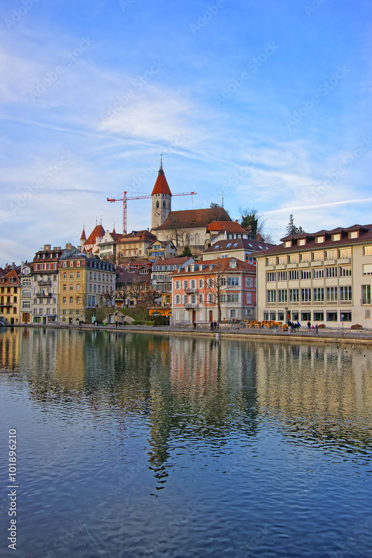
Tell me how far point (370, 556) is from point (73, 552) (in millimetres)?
5338

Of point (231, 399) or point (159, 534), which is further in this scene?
point (231, 399)

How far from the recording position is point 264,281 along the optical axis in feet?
228

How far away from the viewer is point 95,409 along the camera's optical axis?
1827 centimetres

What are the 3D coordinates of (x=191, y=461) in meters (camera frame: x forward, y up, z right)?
(12.91, -4.84, 0.13)

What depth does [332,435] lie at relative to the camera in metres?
14.9

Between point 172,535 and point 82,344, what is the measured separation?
43.7m

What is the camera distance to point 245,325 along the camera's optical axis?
222ft

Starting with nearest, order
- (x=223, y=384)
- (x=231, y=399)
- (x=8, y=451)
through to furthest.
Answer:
(x=8, y=451)
(x=231, y=399)
(x=223, y=384)

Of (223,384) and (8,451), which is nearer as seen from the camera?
(8,451)

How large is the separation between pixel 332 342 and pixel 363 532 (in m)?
39.4

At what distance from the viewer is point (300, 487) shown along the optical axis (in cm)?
1136

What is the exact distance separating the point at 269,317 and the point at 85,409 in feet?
171

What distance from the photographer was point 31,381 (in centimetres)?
2473

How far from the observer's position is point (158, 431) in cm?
1537

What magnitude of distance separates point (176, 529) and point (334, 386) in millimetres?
15069

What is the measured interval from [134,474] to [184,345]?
38020 millimetres

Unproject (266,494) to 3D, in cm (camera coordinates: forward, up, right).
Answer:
(1099, -487, 182)

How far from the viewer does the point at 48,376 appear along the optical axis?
26.4m

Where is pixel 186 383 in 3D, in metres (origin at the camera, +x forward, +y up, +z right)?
(24.27, -5.20, 0.00)

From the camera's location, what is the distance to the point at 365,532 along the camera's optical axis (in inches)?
374

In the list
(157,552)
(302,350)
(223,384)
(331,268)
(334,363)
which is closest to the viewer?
(157,552)

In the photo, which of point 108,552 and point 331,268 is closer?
point 108,552
